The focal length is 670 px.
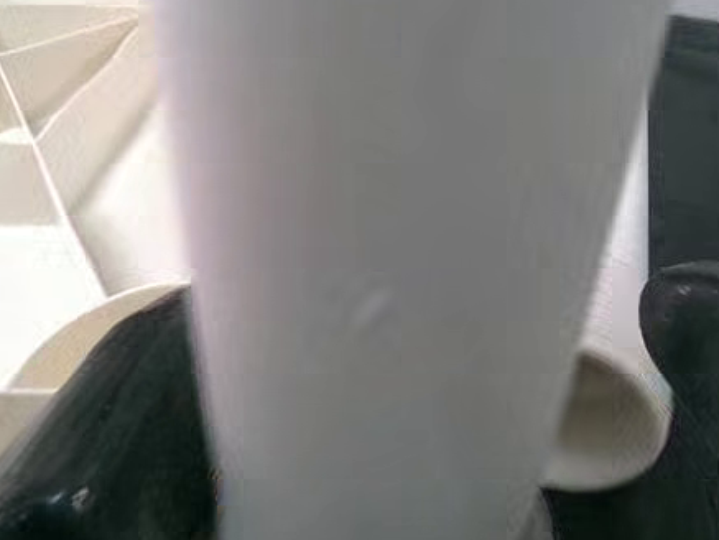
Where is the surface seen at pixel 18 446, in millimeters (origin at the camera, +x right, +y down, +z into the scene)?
(-31, 16, 63)

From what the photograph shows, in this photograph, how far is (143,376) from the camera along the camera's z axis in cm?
6.5

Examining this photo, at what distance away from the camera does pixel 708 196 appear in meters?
0.270

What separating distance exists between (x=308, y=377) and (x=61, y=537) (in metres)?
0.025

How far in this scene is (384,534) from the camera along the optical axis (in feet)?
0.209

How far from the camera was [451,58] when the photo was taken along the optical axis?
50mm

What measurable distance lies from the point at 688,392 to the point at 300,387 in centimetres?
5.4

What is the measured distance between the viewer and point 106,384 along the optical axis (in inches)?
2.54

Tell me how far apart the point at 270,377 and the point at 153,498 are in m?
0.017

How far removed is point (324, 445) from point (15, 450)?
2.8 cm

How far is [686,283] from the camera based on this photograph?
0.083m

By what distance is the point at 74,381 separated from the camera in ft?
0.221

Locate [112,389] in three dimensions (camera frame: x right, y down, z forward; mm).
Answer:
(-23, 11, 64)

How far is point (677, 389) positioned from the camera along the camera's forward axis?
0.090 metres

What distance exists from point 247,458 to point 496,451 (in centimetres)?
2.4

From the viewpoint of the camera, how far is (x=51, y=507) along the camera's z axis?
0.058 m

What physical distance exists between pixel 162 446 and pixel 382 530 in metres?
0.022

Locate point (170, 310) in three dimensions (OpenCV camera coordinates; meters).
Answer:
(-0.020, 0.004, 0.071)
